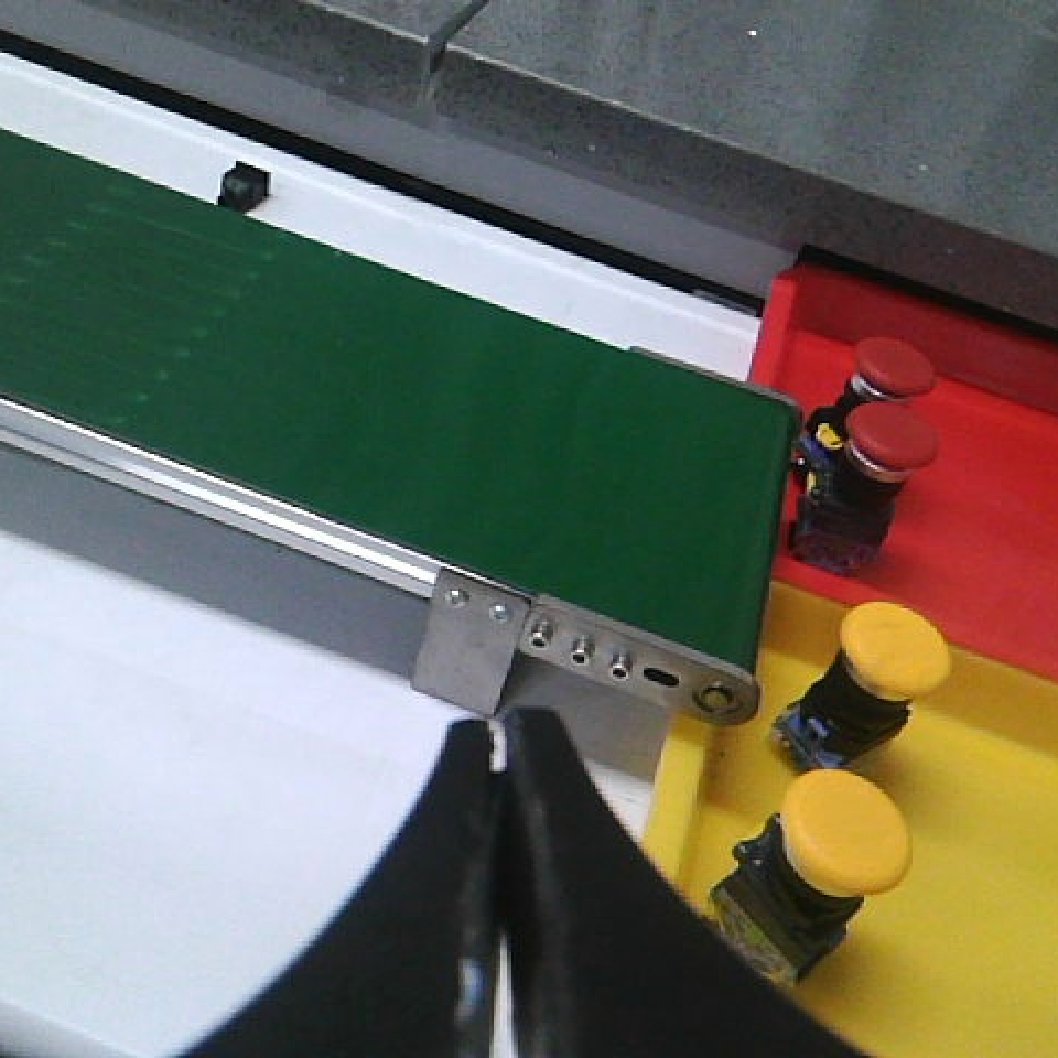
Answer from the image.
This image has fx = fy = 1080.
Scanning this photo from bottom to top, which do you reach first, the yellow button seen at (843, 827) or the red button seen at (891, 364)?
the yellow button
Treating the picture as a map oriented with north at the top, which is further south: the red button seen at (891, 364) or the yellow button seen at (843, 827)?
the yellow button
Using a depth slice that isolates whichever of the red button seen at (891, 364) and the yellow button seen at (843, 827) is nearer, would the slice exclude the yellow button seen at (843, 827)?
no
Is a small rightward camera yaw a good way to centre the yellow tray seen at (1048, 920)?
yes
